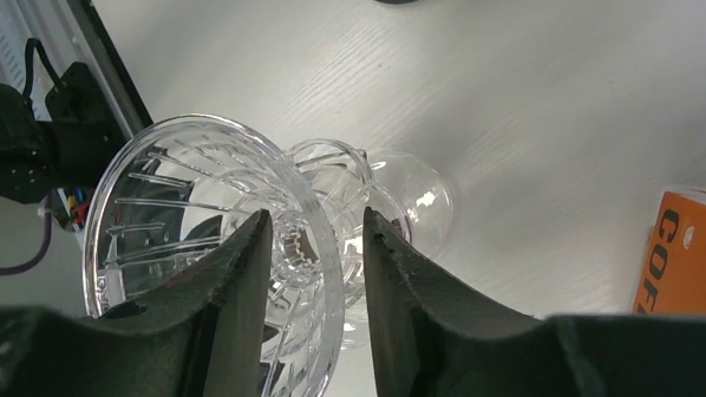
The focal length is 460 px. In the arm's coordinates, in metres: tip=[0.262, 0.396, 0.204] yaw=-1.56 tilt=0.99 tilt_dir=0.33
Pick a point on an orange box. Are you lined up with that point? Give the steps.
Orange box: pixel (674, 271)
Where the gripper would land, going straight down: (439, 197)
Gap right in the picture ≈ 0.124 m
Gap up in the picture ≈ -0.030 m
Picture right, in the arm's axes = (cos(yaw), sin(yaw)) = (cos(-1.56), sin(-1.56)) = (0.011, -1.000)
Picture up, in the arm's axes = (-sin(yaw), cos(yaw)) = (1.000, 0.011)
Move = gap right × picture right + gap up × picture up = 0.124 × (0.011, -1.000) + (-0.030) × (1.000, 0.011) = (-0.029, -0.124) m
Target = tip + move = (0.262, 0.396) + (-0.029, -0.124) = (0.233, 0.272) m
Length of the move = √((-0.029)² + (-0.124)²) = 0.127 m
Lined up (within 0.02 m)? 0.127 ≥ 0.02, so no
